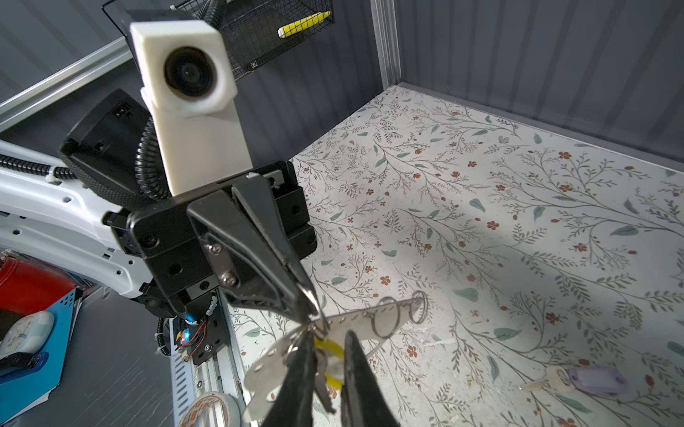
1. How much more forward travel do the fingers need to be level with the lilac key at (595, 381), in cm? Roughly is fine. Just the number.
10
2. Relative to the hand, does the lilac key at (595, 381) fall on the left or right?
right
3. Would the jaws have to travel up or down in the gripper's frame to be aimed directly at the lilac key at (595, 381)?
down
